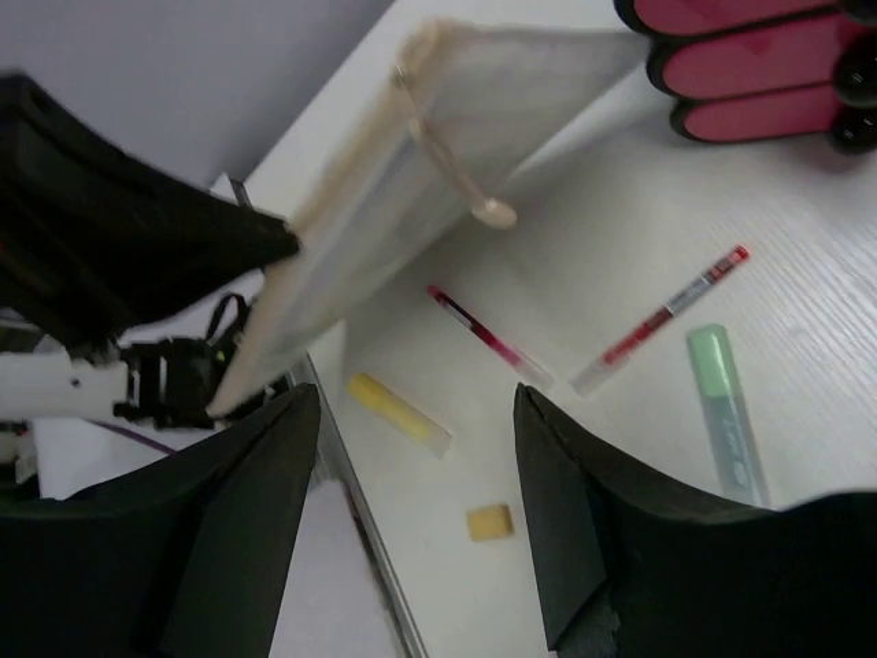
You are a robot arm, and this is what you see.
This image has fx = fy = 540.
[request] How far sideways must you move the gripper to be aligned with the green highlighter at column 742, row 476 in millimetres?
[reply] right by 184
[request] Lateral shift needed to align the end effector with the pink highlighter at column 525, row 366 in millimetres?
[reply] right by 71
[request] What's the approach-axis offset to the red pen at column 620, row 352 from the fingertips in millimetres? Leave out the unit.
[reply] 146
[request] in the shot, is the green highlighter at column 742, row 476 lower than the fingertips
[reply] yes
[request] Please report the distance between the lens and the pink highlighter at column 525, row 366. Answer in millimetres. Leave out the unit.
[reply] 413
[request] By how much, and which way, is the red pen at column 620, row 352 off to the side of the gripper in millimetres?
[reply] right by 131
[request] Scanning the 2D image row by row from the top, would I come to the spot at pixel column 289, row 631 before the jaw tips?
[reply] no
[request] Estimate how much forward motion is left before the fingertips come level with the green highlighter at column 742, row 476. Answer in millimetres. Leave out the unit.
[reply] 54
